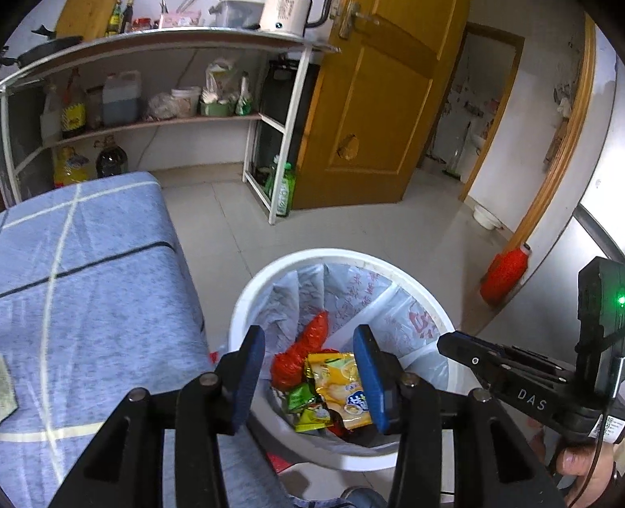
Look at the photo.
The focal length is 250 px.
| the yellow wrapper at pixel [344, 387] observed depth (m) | 0.271 |
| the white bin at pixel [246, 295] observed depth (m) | 0.222 |
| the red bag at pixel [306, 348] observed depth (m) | 0.309 |
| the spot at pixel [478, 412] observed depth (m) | 0.053 |
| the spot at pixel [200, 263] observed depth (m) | 0.772 |
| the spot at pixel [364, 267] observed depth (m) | 0.308 |
